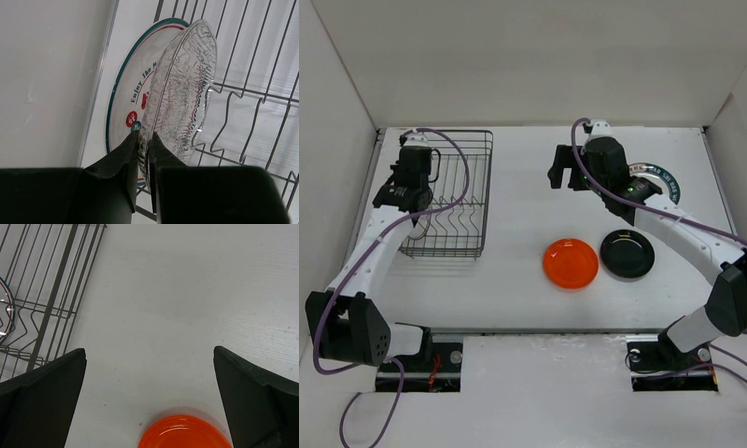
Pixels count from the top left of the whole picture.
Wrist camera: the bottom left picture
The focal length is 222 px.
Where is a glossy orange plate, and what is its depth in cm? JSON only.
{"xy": [184, 438], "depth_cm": 32.4}
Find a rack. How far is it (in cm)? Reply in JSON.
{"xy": [44, 283], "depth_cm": 46.4}
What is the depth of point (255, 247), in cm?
35.4
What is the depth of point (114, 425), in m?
0.36
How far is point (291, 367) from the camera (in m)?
0.31
